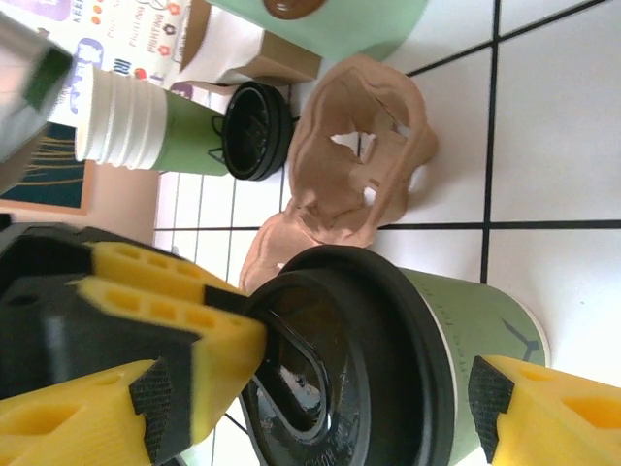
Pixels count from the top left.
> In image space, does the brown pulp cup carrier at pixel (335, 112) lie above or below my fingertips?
Above.
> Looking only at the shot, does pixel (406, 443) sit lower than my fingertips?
Yes.
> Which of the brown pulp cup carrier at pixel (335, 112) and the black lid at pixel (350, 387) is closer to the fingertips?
The black lid.
